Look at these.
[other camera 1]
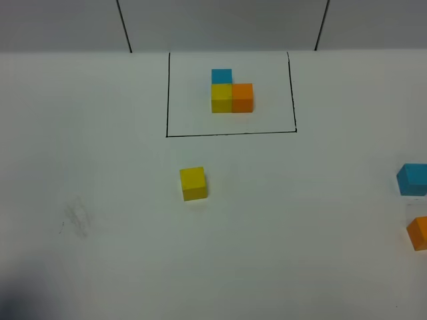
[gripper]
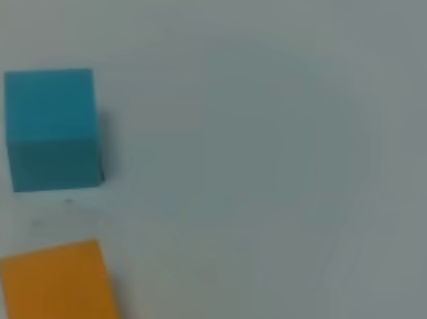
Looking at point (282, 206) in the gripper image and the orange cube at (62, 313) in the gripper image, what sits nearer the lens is the orange cube at (62, 313) in the gripper image.
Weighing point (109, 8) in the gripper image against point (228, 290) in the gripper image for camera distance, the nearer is point (228, 290) in the gripper image.
